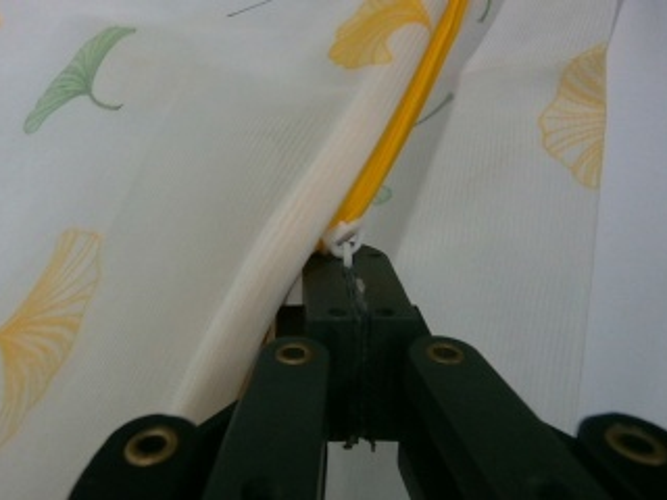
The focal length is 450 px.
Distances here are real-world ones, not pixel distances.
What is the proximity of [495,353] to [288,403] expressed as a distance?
0.091 metres

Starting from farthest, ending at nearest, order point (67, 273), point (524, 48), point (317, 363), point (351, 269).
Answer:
point (524, 48)
point (67, 273)
point (351, 269)
point (317, 363)

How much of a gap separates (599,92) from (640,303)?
0.096 meters

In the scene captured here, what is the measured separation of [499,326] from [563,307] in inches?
0.89

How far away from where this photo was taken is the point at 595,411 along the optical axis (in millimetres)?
128

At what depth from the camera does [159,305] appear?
0.120m

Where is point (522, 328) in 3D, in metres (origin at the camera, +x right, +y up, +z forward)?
(0.056, -0.023, 0.139)

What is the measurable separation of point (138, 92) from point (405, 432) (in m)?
0.167

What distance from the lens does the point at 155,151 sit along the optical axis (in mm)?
163

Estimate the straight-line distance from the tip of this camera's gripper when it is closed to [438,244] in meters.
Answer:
0.050

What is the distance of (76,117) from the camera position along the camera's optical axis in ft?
0.554

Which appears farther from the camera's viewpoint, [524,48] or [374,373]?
[524,48]

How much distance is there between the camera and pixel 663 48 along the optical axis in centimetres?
21.1

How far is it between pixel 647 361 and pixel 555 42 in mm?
145

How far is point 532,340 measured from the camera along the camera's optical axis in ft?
0.450

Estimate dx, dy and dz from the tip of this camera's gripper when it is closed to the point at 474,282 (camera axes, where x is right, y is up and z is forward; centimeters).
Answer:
(4.2, -0.3, 3.2)

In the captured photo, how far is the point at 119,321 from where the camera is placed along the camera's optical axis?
129 mm

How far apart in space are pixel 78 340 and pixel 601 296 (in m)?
0.159

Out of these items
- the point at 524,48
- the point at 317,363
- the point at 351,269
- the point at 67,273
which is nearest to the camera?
the point at 317,363

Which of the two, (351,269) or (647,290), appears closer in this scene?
(351,269)

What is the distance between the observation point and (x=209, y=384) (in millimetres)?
95

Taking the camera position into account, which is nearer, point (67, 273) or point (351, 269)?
point (351, 269)

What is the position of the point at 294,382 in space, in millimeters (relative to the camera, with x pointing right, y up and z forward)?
(-6, -19, 64)

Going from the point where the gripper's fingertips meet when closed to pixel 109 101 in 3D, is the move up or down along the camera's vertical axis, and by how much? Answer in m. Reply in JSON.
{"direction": "up", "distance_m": 0.067}

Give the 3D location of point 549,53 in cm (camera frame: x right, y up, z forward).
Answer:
(9.5, 8.7, 20.6)

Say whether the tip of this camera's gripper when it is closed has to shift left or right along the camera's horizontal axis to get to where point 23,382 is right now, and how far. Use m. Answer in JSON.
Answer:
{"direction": "left", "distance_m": 0.087}

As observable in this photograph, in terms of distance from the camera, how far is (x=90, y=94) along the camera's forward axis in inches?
6.92
